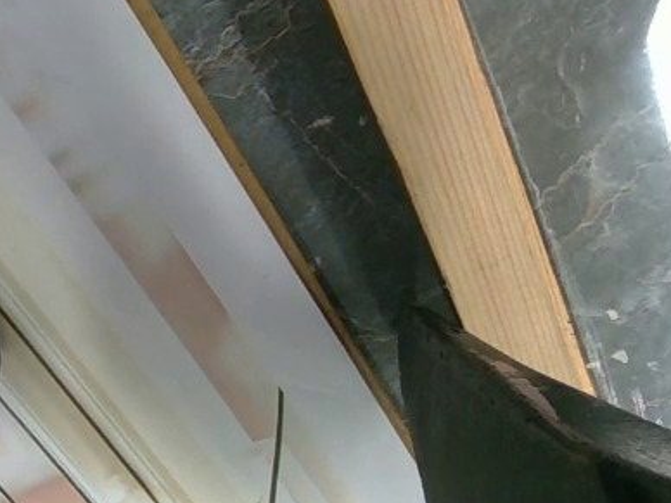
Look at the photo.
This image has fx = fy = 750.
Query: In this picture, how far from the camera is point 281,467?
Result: I'd say 16.5 centimeters.
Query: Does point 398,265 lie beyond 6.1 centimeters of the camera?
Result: Yes.
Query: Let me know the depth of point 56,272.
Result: Roughly 14.0 centimeters.
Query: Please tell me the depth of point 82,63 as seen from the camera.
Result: Close to 12.5 centimeters.
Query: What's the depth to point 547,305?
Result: Somewhere near 13.7 centimeters.
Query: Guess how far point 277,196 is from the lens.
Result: About 14.0 centimeters.
